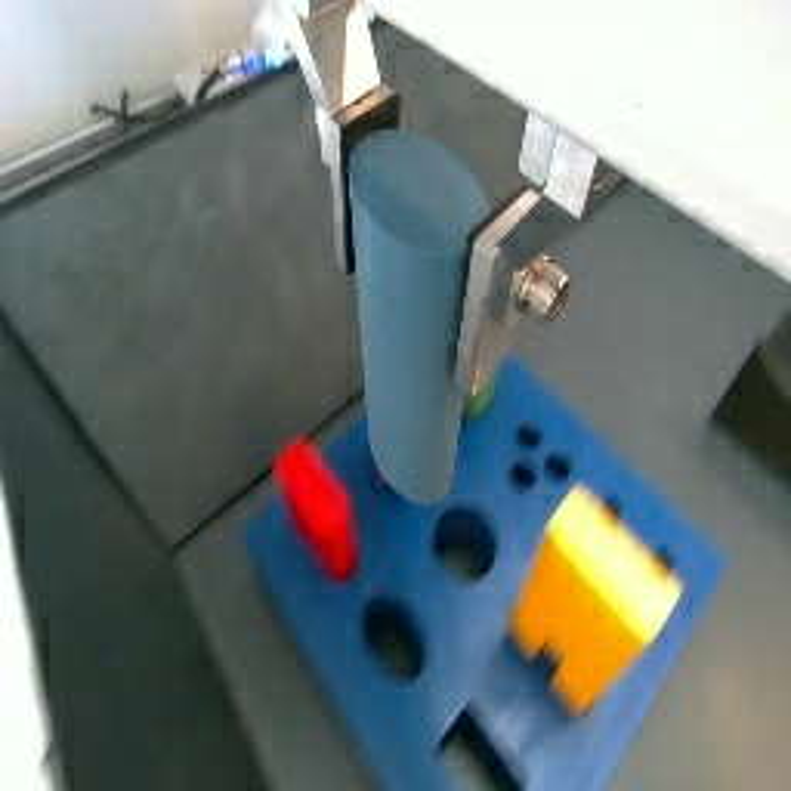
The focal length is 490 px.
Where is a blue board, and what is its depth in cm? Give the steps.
Pixel: (461, 675)
Edge pixels: (350, 733), (623, 460)
Size in the image = √((623 - 350)² + (733 - 460)²) = 386 px
Physical size ≈ 23.0 cm
Distance = focal length · physical size / size in the image = 490 · 23.0 / 386 = 29.2 cm
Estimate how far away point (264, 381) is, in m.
0.40
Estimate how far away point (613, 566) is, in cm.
20.5
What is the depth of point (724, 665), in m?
0.33
